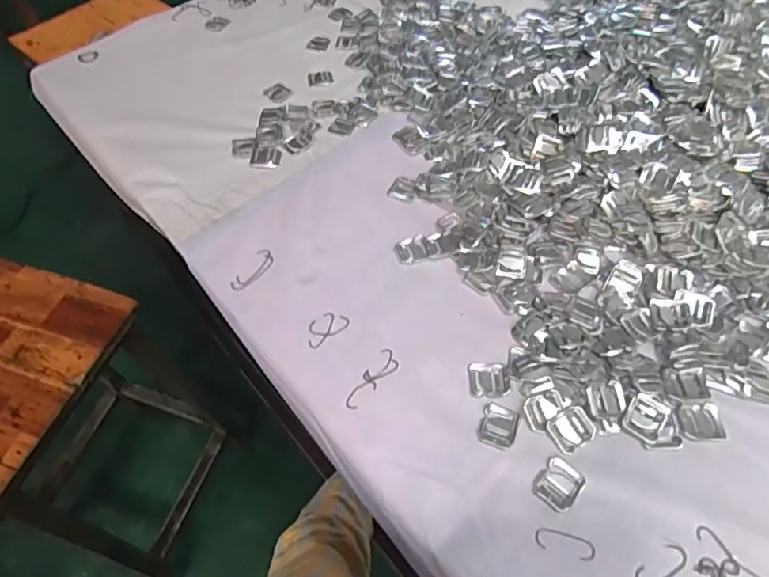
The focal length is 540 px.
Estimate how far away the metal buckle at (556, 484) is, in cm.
42.5
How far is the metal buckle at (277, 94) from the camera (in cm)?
74.7
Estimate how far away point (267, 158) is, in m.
0.662
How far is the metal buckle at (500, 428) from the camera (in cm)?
45.5
